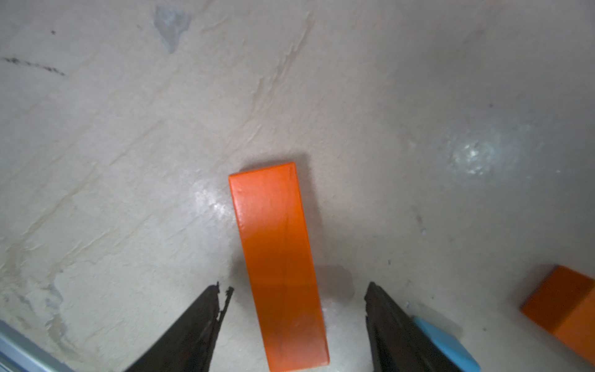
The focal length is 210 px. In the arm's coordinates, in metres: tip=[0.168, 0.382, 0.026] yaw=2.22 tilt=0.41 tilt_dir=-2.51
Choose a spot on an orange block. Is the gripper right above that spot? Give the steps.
Orange block: at (265, 190)
Spot straight below the gripper: (295, 304)
Offset right in the image: about -0.013 m
Offset up in the image: about 0.049 m
Image right, in the arm's axes = (cos(yaw), sin(yaw)) = (cos(2.22), sin(2.22)) = (-0.605, 0.797)
Image up, in the arm's axes = (-sin(yaw), cos(yaw)) = (-0.797, -0.605)
Move = offset right * image right + offset up * image up = -0.013 * (-0.605, 0.797) + 0.049 * (-0.797, -0.605) = (-0.031, -0.040) m
Goal = tip + move = (0.168, 0.382) + (-0.031, -0.040) = (0.137, 0.342) m
Distance to move = sqrt((-0.031)^2 + (-0.040)^2) = 0.051 m
Lined up (within 0.02 m)? 0.051 >= 0.02, so no
